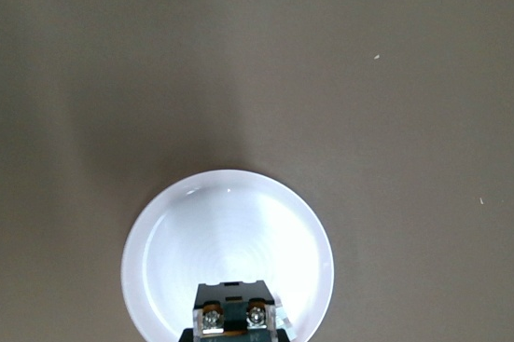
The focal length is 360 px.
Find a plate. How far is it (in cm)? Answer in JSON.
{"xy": [230, 233], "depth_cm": 32.2}
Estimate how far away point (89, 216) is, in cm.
32.0
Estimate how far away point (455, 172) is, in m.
0.335
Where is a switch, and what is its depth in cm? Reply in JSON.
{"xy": [234, 330], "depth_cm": 13.4}
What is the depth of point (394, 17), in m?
0.319
